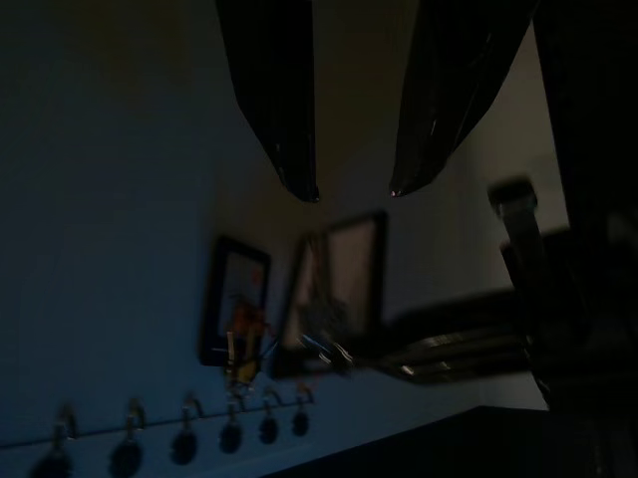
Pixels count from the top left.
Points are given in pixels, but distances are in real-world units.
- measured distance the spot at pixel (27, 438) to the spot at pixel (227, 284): 0.157m
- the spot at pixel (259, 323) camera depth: 0.343m
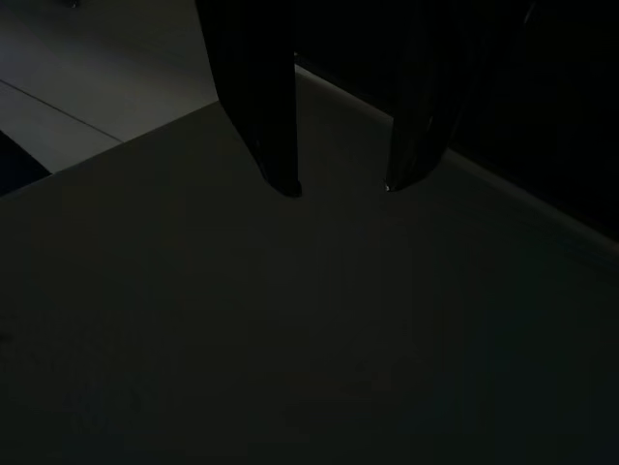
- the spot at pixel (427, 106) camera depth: 0.076m
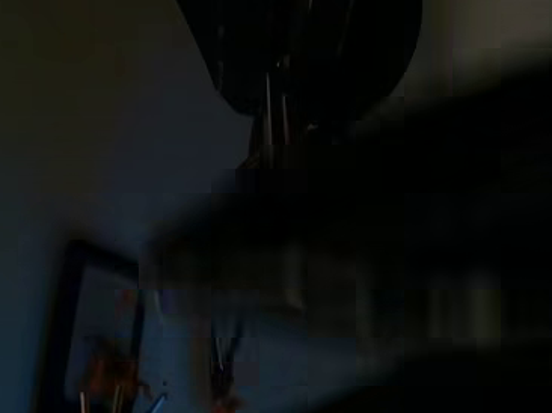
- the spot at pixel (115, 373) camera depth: 0.321m
